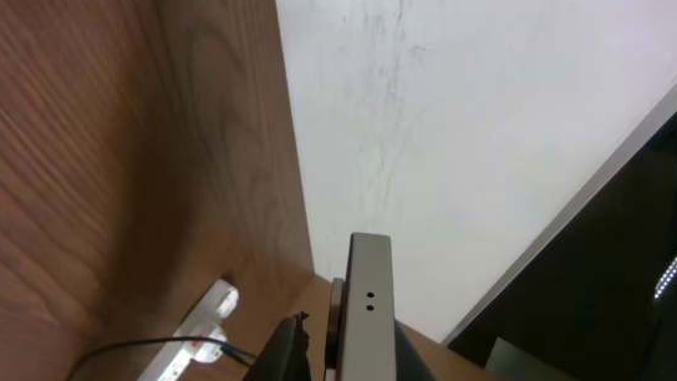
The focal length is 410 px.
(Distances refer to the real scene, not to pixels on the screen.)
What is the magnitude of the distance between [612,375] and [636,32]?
32.42 inches

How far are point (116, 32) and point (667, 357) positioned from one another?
10.723 ft

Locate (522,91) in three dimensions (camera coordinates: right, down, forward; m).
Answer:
(0.161, -0.087, 0.350)

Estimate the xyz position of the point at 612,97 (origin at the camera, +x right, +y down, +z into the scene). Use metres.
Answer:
(0.217, -0.073, 0.312)

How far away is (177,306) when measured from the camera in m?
0.537

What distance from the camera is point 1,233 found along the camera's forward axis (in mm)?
283

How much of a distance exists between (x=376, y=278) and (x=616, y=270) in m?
1.109

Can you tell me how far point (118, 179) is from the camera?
35.2 cm

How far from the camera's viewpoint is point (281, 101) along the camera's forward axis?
0.529m

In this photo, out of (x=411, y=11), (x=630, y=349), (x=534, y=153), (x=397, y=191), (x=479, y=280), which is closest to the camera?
(x=411, y=11)

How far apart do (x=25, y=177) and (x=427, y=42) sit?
0.331 m

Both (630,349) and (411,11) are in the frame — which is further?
(630,349)

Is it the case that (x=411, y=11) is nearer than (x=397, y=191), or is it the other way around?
(x=411, y=11)

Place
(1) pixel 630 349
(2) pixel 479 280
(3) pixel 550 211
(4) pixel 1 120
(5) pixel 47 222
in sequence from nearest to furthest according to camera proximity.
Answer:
(4) pixel 1 120 → (5) pixel 47 222 → (3) pixel 550 211 → (2) pixel 479 280 → (1) pixel 630 349

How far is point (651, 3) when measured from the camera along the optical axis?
0.256m

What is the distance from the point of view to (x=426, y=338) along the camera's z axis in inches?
37.42

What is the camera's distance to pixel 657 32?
26.6 centimetres

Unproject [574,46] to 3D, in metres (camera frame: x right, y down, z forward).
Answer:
(0.178, -0.108, 0.299)

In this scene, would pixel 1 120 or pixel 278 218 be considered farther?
pixel 278 218

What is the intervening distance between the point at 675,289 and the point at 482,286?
2828 mm

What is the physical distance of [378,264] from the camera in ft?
0.315

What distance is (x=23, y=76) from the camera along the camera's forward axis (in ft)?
0.819

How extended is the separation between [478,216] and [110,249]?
416mm
